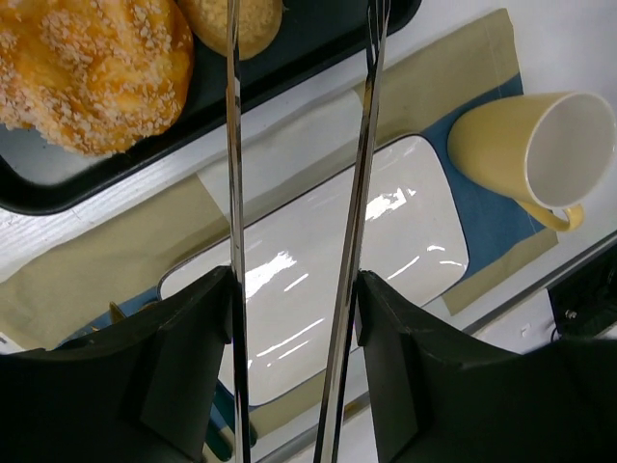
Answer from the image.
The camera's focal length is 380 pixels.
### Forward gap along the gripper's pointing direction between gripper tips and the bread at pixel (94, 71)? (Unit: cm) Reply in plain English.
The fingertips would draw even with the bread at pixel (94, 71) after a forward move of 11.6 cm.

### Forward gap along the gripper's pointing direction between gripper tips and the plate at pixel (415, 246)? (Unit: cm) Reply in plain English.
The fingertips would draw even with the plate at pixel (415, 246) after a forward move of 12.7 cm.

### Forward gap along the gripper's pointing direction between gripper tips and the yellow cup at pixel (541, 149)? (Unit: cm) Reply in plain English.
The fingertips would draw even with the yellow cup at pixel (541, 149) after a forward move of 17.5 cm.

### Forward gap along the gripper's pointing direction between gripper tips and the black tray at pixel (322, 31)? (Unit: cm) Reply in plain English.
The fingertips would draw even with the black tray at pixel (322, 31) after a forward move of 21.8 cm.

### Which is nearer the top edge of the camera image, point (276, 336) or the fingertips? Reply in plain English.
The fingertips are closer to the top edge than point (276, 336).

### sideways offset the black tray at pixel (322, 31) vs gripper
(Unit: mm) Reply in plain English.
Laterally, the black tray at pixel (322, 31) lies away from the gripper tips by 15 mm right.

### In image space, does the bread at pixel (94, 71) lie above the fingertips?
Yes.

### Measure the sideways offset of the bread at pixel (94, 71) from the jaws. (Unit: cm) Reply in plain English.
Taken left-right from the claw, the bread at pixel (94, 71) is located 11.1 cm left.

